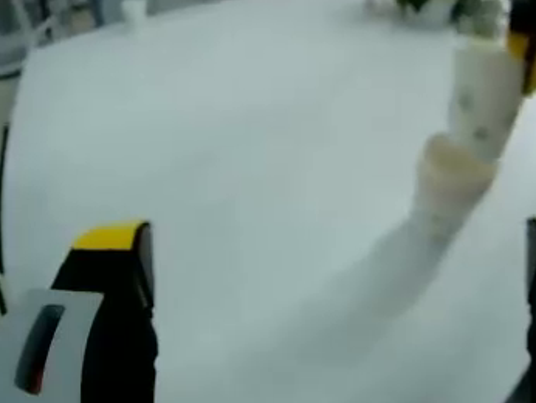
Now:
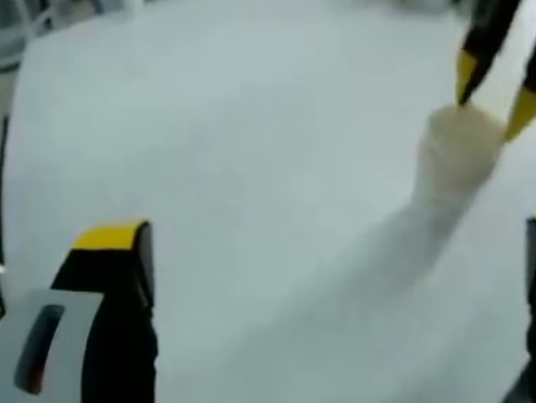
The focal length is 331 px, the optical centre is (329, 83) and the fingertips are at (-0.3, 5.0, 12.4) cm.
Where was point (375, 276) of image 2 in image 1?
[375, 287]
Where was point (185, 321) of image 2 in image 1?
[186, 326]
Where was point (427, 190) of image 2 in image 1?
[426, 207]
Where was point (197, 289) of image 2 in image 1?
[198, 295]
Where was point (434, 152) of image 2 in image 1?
[433, 172]
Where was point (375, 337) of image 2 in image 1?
[375, 346]
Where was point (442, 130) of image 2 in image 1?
[440, 149]
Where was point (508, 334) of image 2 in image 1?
[509, 339]
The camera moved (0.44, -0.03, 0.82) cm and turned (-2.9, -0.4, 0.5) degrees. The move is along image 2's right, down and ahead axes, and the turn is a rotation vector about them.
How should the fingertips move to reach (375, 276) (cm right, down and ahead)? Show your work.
In image 1: (375, 287)
Lens distortion: too large to triangulate
Estimated depth ≈ 25.7 cm
Right of the camera ≈ 4.1 cm
Down from the camera ≈ 17.2 cm
From the fingertips = (right, down, depth) − fingertips = (4.1, 17.2, 25.7) − (-0.3, 5.0, 12.4) = (4.4, 12.2, 13.3) cm
Is that point where the fingertips would close? no
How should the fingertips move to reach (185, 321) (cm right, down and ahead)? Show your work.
In image 1: (186, 326)
Lens distortion: too large to triangulate
Estimated depth ≈ 20.2 cm
Right of the camera ≈ -12.1 cm
Down from the camera ≈ 19.8 cm
From the fingertips = (right, down, depth) − fingertips = (-12.1, 19.8, 20.2) − (-0.3, 5.0, 12.4) = (-11.8, 14.8, 7.8) cm
Is that point where the fingertips would close? no
